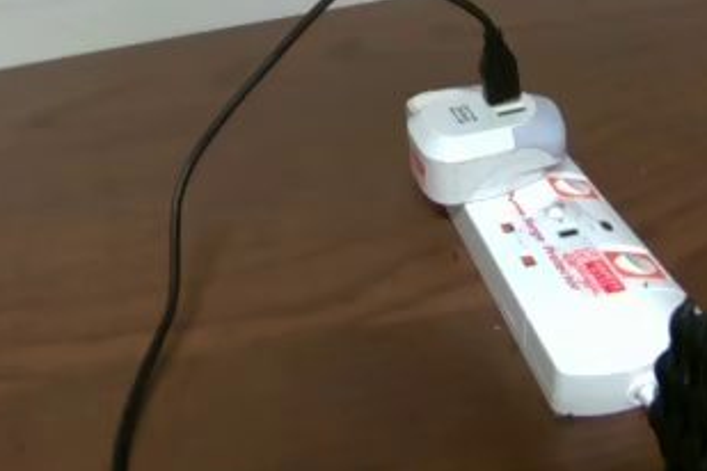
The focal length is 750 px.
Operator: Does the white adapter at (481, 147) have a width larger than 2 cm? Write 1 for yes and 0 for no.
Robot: 1
